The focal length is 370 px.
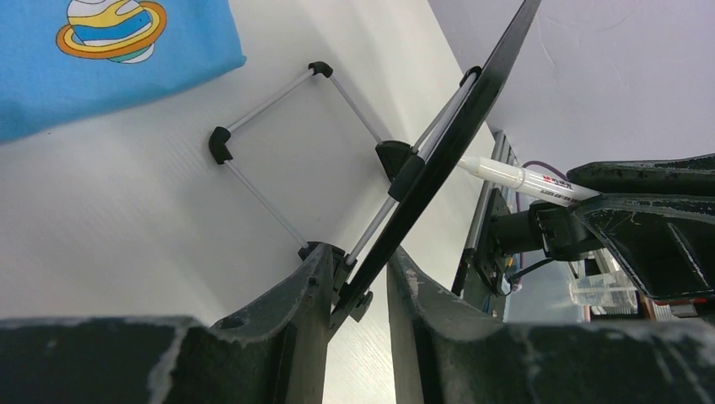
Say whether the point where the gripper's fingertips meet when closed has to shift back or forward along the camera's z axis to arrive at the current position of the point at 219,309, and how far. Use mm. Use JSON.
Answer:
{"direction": "forward", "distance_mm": 68}

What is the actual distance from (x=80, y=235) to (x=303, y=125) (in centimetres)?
18.2

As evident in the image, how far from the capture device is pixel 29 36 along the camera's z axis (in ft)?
0.522

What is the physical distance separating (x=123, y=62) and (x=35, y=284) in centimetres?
11.5

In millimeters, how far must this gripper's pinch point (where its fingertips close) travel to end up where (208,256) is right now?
117

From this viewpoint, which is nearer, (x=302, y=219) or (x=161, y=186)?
(x=161, y=186)

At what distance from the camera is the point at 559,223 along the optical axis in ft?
1.598

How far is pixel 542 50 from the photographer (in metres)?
0.670

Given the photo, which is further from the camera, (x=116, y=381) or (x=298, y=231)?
(x=298, y=231)

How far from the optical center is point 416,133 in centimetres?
47.6

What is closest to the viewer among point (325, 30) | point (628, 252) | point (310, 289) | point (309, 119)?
point (310, 289)

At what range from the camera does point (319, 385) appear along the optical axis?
0.098 meters

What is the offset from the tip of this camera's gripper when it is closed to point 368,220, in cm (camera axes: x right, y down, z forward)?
(0.7, -0.2, 20.2)

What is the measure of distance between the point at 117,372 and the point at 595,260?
1060 millimetres

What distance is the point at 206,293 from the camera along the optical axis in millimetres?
213

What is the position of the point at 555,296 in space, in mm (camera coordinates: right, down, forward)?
(418, 204, 787)

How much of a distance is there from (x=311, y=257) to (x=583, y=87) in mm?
746

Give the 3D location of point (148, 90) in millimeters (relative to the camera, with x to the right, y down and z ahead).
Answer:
(-119, -63, 201)

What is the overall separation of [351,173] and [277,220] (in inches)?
4.07

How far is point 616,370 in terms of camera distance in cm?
3.2

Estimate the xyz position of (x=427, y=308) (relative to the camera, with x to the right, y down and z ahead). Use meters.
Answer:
(0.014, 0.023, 0.080)

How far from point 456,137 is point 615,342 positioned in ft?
0.178

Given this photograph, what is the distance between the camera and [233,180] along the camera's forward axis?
0.808ft

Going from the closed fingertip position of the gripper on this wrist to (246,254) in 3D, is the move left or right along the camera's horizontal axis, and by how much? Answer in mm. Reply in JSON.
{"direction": "left", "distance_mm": 75}

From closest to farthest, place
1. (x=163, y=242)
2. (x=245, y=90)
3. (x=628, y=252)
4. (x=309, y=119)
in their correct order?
1. (x=628, y=252)
2. (x=163, y=242)
3. (x=245, y=90)
4. (x=309, y=119)

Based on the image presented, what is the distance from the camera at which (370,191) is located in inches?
14.37

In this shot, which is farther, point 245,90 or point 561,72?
point 561,72
